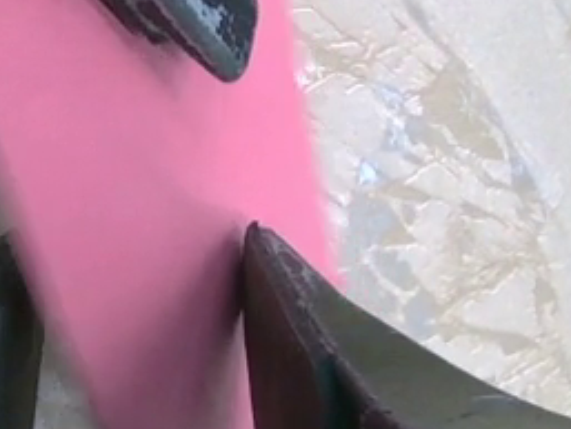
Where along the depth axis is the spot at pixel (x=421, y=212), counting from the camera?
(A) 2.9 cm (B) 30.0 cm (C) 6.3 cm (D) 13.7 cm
B
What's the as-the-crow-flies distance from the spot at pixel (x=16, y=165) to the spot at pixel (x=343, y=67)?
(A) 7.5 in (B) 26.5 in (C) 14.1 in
A
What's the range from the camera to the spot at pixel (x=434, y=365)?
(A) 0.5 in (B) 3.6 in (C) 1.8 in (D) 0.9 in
B
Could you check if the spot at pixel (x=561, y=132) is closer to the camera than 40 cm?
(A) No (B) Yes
B
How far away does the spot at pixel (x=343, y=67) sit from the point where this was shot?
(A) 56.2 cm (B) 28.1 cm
B
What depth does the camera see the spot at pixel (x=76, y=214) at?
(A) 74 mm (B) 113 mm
B
